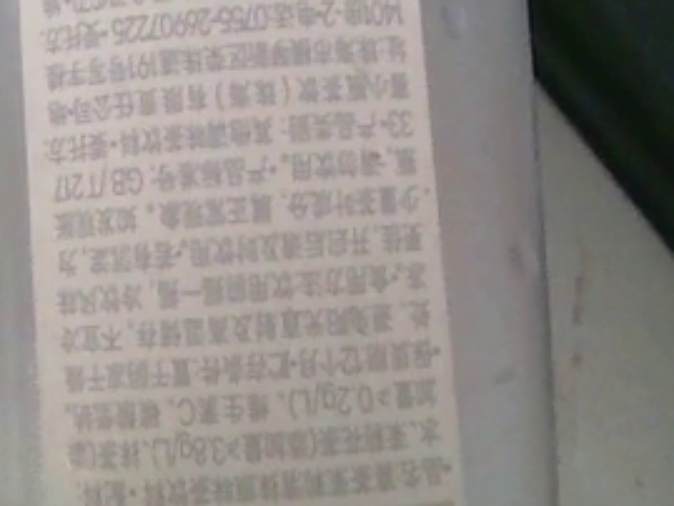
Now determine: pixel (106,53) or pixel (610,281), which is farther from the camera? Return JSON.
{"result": "pixel (610,281)"}
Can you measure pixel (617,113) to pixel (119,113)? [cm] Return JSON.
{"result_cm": 10.7}
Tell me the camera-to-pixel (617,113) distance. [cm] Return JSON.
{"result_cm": 16.1}
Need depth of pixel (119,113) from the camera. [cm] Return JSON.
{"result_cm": 7.4}
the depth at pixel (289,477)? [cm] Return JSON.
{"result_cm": 7.4}
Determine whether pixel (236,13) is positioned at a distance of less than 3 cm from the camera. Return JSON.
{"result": false}
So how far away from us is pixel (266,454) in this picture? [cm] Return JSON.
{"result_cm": 7.4}
